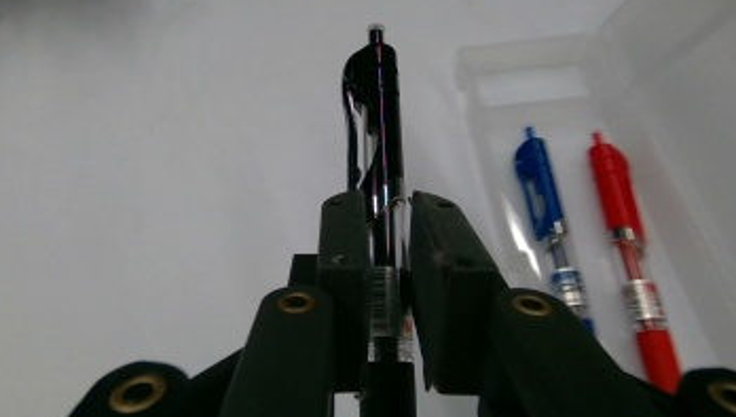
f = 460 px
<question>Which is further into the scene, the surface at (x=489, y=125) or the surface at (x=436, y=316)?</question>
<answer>The farther one is the surface at (x=489, y=125).</answer>
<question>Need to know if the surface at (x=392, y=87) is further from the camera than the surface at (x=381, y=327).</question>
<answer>Yes.</answer>
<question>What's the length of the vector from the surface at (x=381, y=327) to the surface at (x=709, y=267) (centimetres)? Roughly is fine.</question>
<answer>18 cm or so.</answer>
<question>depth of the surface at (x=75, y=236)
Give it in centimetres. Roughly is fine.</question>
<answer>21 cm.</answer>
